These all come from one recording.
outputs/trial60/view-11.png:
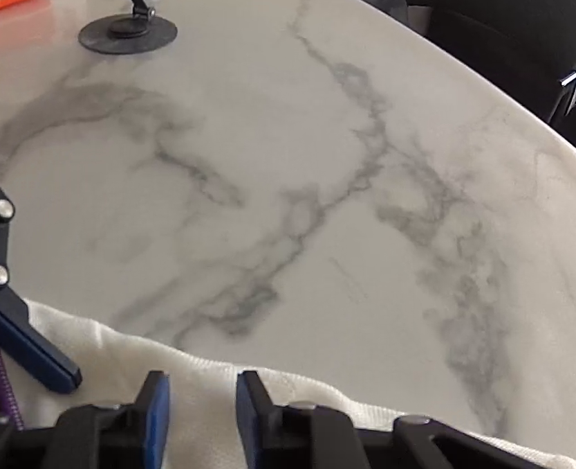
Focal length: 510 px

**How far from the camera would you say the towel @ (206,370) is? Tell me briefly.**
7.1 inches or so.

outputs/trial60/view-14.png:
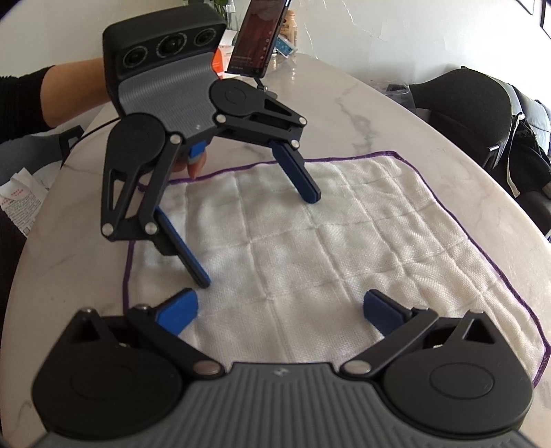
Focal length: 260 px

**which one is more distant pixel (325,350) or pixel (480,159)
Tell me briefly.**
Looks like pixel (480,159).

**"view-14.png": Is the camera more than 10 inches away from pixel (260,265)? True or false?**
False

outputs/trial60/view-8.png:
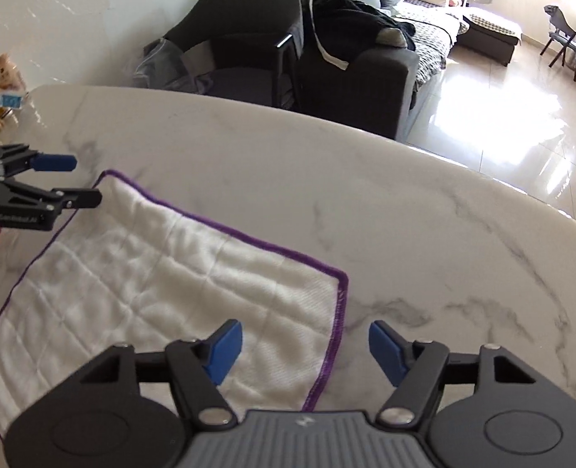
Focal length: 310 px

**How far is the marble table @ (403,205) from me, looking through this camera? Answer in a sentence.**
That's 9.0 inches.

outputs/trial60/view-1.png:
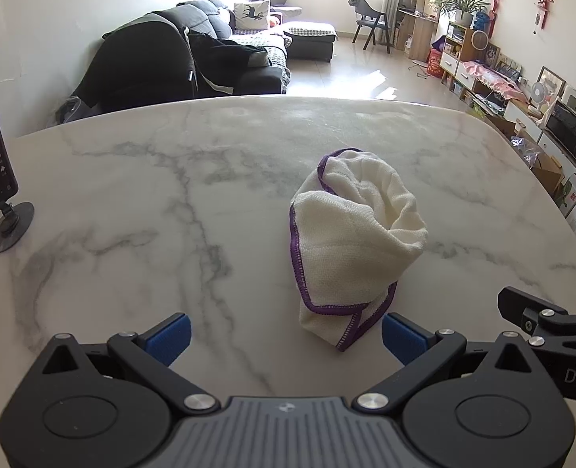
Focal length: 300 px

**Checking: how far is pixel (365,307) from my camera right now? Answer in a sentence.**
It's about 7.3 inches away.

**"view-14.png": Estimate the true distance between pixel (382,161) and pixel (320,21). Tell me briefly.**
Somewhere around 29.6 inches.

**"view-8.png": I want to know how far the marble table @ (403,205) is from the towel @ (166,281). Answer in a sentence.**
The distance is about 7.3 inches.

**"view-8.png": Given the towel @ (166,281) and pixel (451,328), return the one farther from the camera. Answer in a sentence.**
The towel @ (166,281) is further away.

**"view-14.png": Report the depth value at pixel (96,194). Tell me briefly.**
Roughly 9.1 inches from the viewpoint.

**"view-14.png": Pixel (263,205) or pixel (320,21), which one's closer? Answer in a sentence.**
Pixel (263,205) is closer to the camera.

